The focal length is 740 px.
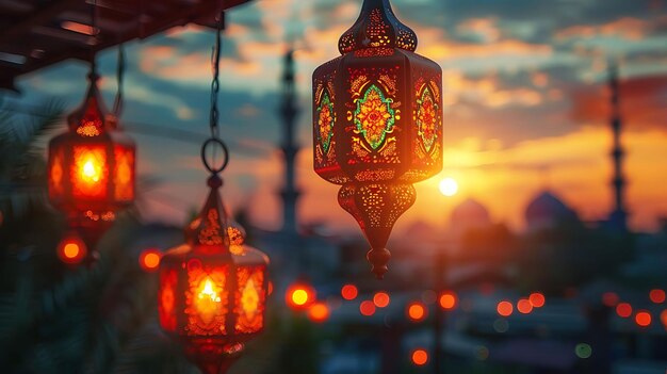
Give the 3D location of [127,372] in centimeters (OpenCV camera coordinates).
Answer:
(-205, 184, 740)

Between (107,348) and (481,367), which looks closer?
(107,348)

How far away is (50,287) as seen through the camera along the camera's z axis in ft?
25.9

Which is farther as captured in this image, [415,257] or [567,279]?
[415,257]

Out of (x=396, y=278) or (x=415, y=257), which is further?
(x=415, y=257)

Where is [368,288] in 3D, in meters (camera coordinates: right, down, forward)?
(1.82, 5.33, 39.22)

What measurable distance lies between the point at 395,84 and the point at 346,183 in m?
0.39

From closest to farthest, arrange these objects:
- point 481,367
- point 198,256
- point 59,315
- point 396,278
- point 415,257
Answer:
1. point 198,256
2. point 59,315
3. point 481,367
4. point 396,278
5. point 415,257

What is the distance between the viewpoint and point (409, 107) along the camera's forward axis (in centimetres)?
239

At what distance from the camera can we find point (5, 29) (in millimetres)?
4242

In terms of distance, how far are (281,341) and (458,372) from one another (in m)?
7.57

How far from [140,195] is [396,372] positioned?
12.9 meters

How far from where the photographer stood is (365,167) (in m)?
2.39

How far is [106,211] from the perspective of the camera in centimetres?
371

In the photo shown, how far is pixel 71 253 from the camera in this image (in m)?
6.41

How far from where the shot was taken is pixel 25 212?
6.62 meters

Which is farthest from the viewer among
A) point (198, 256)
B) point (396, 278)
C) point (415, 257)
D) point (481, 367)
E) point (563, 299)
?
point (415, 257)

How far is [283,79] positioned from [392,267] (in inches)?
783

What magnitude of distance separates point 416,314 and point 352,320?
5.99 meters

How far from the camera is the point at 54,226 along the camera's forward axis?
7371mm

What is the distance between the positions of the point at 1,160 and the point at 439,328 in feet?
24.6

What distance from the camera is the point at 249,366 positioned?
8664 mm

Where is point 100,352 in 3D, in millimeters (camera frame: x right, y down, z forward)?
(-2372, 1683, 7590)
